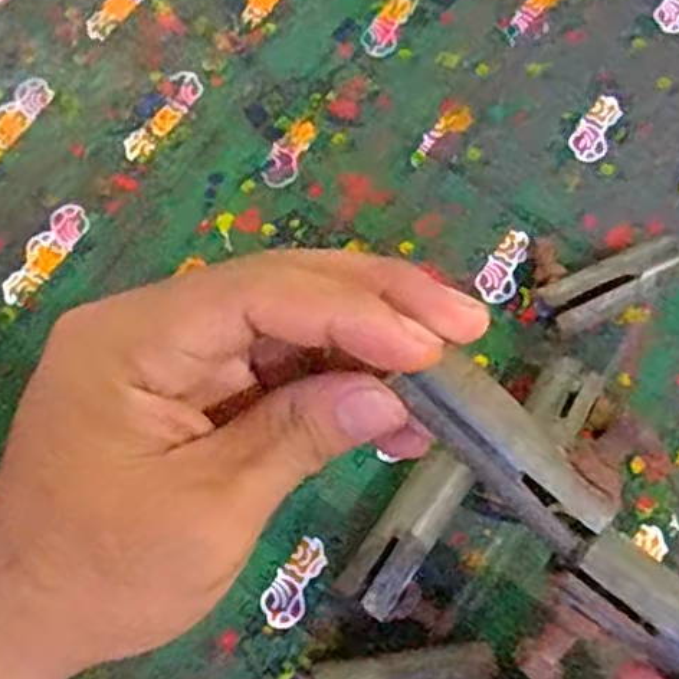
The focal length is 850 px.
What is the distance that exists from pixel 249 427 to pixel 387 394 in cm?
3.7

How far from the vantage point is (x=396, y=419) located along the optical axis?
0.216 metres

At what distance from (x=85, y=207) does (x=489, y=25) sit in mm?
196

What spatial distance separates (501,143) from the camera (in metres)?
0.367

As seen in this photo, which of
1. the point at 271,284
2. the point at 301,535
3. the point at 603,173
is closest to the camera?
the point at 271,284

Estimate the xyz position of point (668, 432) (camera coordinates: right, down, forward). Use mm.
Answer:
(127, 36, 322)

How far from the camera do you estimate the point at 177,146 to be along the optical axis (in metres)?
0.368

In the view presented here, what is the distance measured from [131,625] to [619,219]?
0.823 feet

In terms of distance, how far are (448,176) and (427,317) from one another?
16.6 centimetres

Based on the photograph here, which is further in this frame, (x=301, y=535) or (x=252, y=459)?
(x=301, y=535)

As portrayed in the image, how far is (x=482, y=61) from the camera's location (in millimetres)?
379

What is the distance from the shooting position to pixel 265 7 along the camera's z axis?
39.1cm

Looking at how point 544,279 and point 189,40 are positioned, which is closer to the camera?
point 544,279

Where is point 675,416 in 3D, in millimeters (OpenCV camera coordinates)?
(131, 30, 324)

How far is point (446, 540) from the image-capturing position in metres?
0.304

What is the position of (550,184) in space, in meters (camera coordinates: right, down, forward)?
(0.089, -0.065, 0.359)

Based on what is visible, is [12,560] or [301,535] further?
[301,535]

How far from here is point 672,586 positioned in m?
0.202

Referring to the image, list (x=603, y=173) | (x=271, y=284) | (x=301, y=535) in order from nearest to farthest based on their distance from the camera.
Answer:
(x=271, y=284), (x=301, y=535), (x=603, y=173)

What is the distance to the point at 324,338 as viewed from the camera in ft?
0.647

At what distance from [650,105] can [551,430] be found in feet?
0.531

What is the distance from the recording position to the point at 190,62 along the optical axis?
14.97 inches

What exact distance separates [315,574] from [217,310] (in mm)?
147
